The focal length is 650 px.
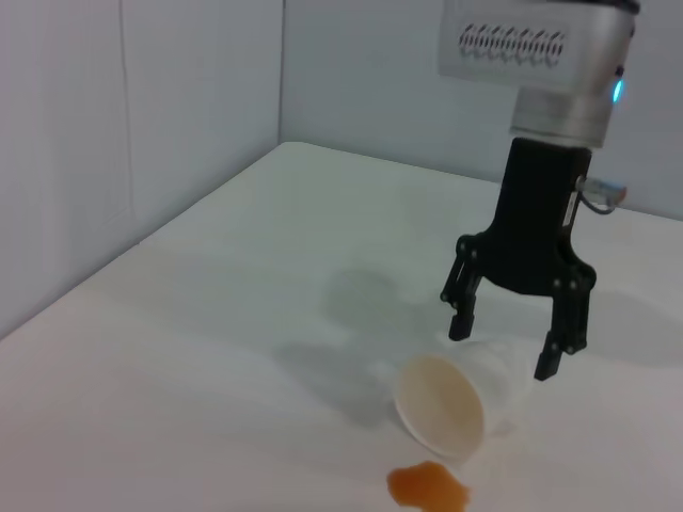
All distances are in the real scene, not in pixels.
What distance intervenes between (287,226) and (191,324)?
8.28 inches

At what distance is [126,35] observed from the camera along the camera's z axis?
54.4cm

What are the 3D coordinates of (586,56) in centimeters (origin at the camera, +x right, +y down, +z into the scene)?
(12.7, -10.3, 33.1)

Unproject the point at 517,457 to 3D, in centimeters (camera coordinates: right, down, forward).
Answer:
(12.5, 13.6, 44.7)

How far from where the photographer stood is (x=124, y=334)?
1.684ft

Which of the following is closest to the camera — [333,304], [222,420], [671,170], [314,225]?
[222,420]

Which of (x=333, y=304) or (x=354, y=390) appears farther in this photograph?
(x=333, y=304)

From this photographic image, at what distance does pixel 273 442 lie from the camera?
1.419 ft

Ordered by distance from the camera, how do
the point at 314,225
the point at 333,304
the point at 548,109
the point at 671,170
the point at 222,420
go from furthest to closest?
the point at 671,170, the point at 314,225, the point at 333,304, the point at 222,420, the point at 548,109

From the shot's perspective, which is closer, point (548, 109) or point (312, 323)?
point (548, 109)

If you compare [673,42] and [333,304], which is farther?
[673,42]

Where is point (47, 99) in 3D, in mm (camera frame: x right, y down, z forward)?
(-207, -115, 475)

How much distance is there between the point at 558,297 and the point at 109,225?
1.290 feet

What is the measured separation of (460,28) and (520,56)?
38 millimetres

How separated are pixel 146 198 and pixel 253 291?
0.150 metres

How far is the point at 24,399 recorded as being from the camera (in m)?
0.440

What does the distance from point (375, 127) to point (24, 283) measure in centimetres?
54.2

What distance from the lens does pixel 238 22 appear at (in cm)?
73.8

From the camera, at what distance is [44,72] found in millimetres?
464

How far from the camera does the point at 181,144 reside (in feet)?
2.227

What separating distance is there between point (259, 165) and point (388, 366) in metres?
0.424

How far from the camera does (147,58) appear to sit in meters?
0.582

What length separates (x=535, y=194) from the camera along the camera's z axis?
0.387m
